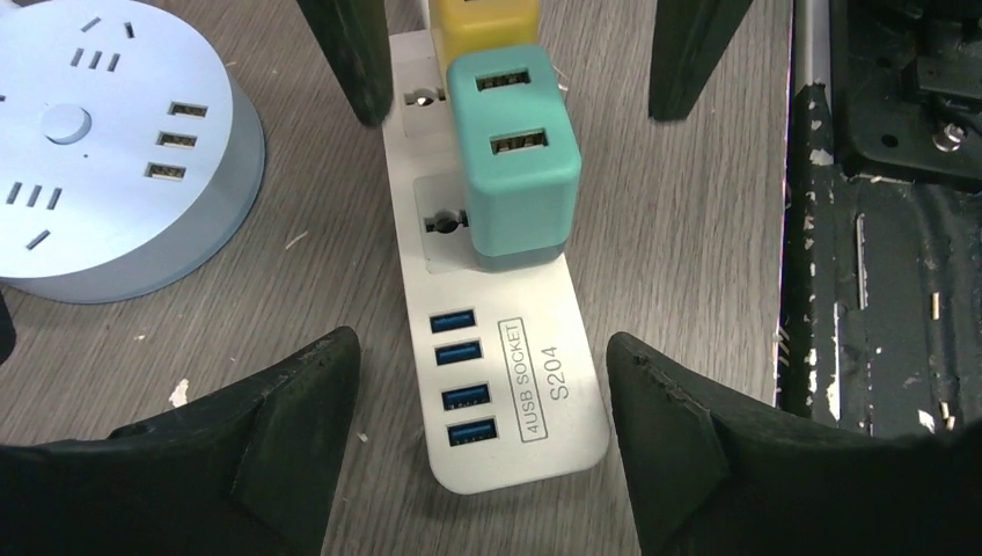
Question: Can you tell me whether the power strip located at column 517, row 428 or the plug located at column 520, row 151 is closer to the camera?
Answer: plug

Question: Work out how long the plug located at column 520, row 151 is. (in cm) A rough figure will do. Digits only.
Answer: 5

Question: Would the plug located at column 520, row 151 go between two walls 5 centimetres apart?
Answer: Yes.

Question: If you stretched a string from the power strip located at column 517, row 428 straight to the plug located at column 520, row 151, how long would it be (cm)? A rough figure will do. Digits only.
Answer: 7

